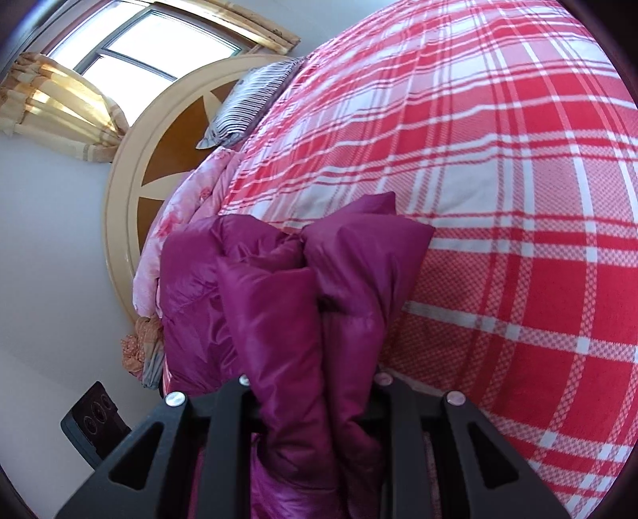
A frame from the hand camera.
<question>Which is the far one, pixel (x=211, y=349) or pixel (x=426, y=161)?</question>
<answer>As for pixel (x=211, y=349) and pixel (x=426, y=161), the farther away is pixel (x=426, y=161).</answer>
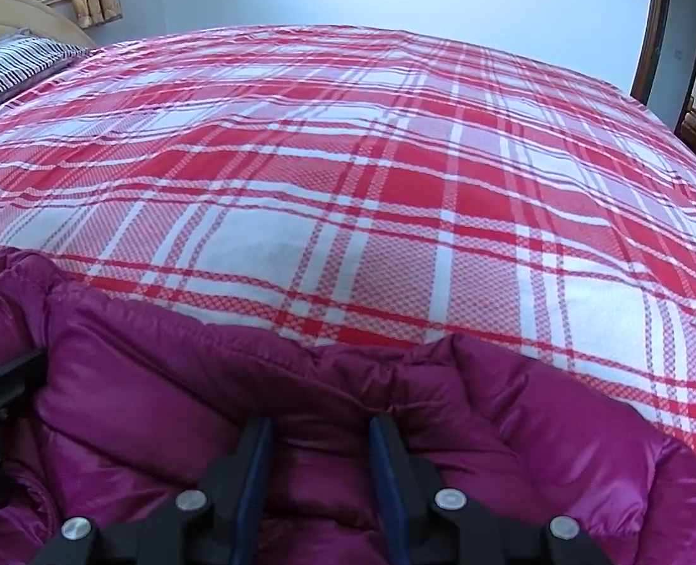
<question>Which is the far one, pixel (x=618, y=362) or pixel (x=561, y=166)?</question>
<answer>As for pixel (x=618, y=362) and pixel (x=561, y=166), the farther away is pixel (x=561, y=166).</answer>
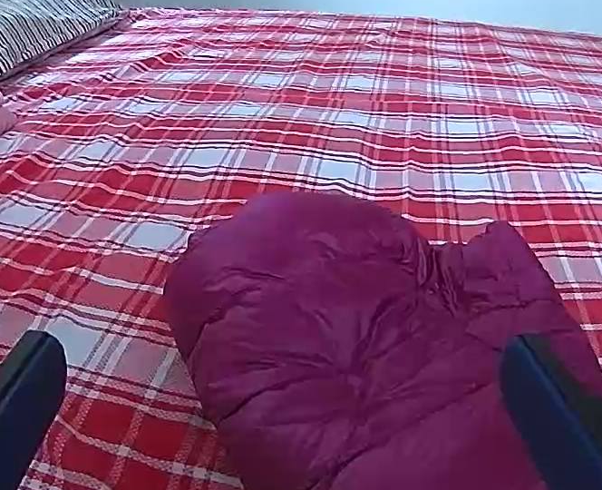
<question>Which is the far one, pixel (x=182, y=370) or pixel (x=569, y=258)?</question>
<answer>As for pixel (x=182, y=370) and pixel (x=569, y=258), the farther away is pixel (x=569, y=258).</answer>
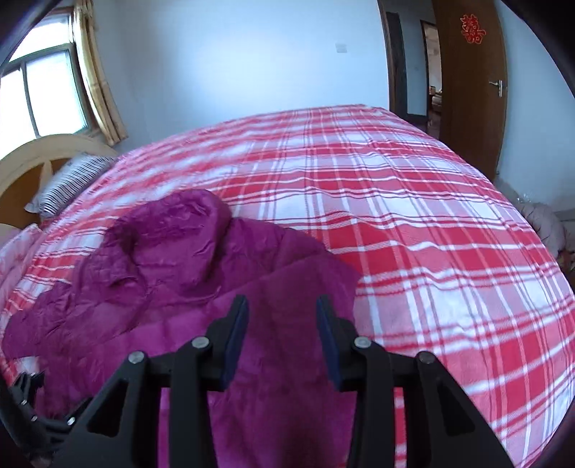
<question>Which is the far one, pixel (x=251, y=200) or pixel (x=185, y=383)?</question>
<answer>As for pixel (x=251, y=200) and pixel (x=185, y=383), the farther away is pixel (x=251, y=200).</answer>
